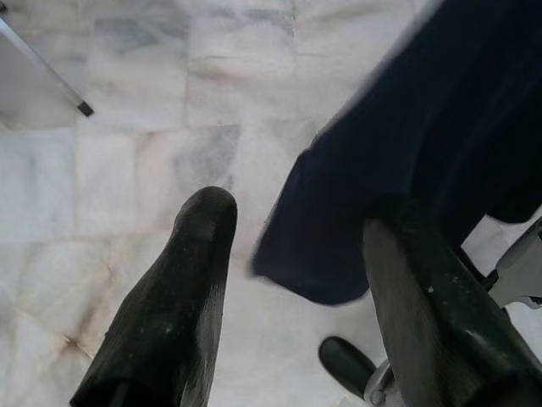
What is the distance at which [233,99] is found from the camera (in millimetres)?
819

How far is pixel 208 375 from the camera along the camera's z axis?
6.9cm

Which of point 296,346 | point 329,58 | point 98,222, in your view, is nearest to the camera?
point 296,346

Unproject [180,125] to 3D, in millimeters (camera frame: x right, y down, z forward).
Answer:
(-217, -186, 804)

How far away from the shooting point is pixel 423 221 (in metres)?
0.080

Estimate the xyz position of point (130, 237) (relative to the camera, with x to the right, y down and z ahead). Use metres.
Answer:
(-0.302, 0.069, 0.723)

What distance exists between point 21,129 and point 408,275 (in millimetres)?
1014

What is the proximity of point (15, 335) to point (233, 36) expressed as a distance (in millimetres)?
830

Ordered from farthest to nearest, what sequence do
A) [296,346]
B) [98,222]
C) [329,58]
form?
[329,58] → [98,222] → [296,346]

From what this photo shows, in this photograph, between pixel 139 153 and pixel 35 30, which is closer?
pixel 139 153

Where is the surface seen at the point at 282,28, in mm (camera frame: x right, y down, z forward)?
(24, -457, 881)

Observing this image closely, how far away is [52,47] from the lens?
2.929 feet

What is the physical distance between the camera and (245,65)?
2.786 ft

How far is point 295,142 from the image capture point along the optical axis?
777 mm

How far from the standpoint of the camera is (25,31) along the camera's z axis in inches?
35.92

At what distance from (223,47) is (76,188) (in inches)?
19.38

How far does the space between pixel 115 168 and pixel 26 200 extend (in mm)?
211

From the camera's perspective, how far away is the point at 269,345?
642 millimetres

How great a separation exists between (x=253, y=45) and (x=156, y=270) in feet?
2.969

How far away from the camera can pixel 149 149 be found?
78.9cm

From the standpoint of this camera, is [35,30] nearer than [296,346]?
No

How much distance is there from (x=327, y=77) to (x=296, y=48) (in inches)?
4.51

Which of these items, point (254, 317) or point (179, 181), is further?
point (179, 181)
